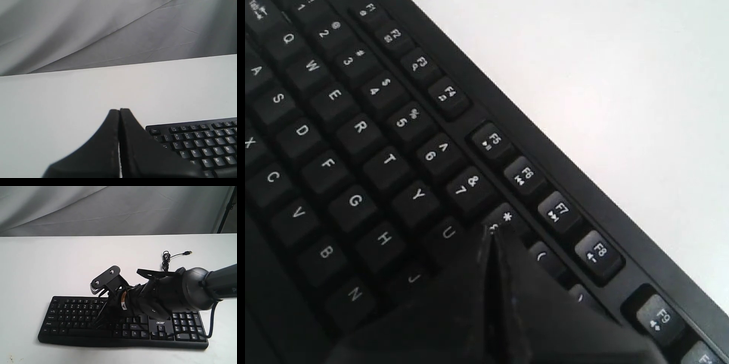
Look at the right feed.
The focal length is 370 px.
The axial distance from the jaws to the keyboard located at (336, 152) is 0.04 metres.
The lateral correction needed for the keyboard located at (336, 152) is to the left.
